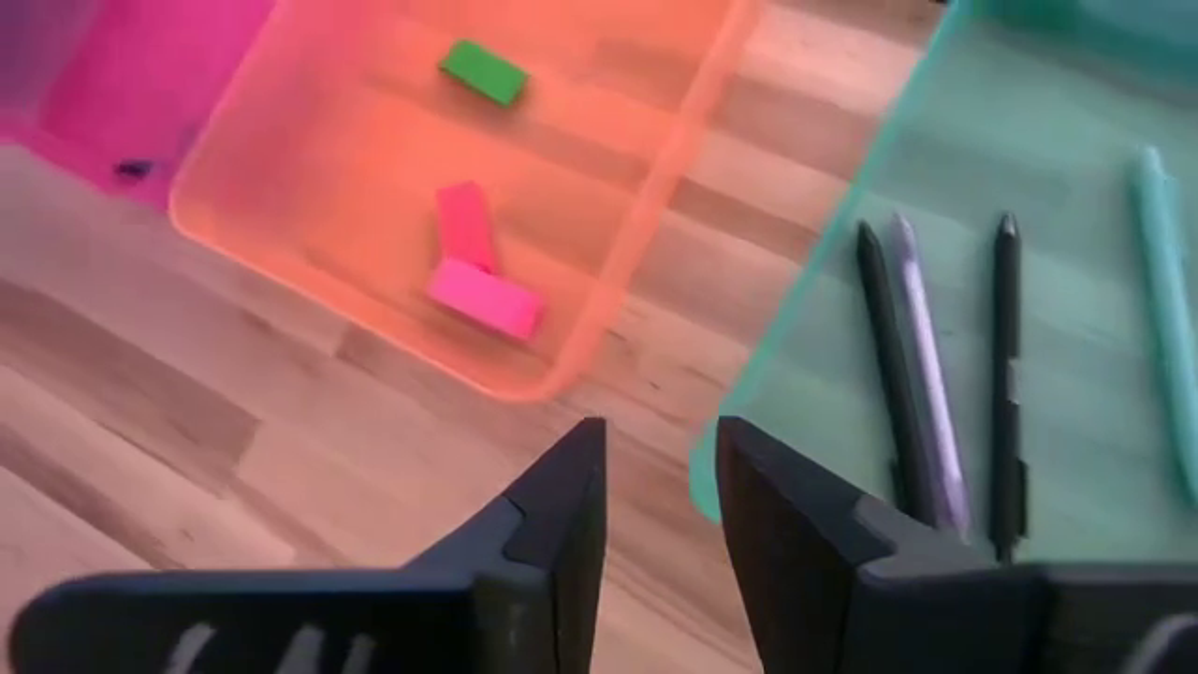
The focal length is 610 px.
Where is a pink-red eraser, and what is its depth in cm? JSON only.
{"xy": [476, 293], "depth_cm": 28.2}
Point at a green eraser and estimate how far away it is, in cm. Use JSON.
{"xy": [472, 64], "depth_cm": 30.7}
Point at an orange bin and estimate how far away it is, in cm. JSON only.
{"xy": [347, 130], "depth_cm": 32.0}
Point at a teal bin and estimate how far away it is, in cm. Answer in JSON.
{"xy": [1051, 87], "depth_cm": 26.9}
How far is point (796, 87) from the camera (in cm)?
28.8
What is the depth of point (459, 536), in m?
0.064
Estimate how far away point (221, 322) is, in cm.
31.4
